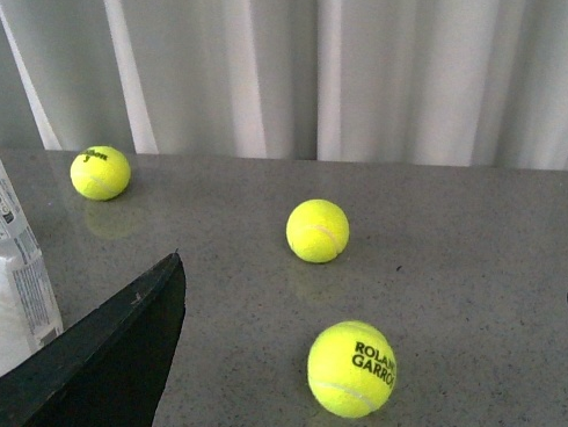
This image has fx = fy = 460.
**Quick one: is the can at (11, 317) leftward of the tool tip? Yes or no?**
Yes

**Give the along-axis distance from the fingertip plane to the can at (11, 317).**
5.8 inches

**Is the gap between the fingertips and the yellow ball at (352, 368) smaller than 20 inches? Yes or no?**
Yes

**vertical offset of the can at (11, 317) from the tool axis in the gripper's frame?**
Down: 7.1 inches

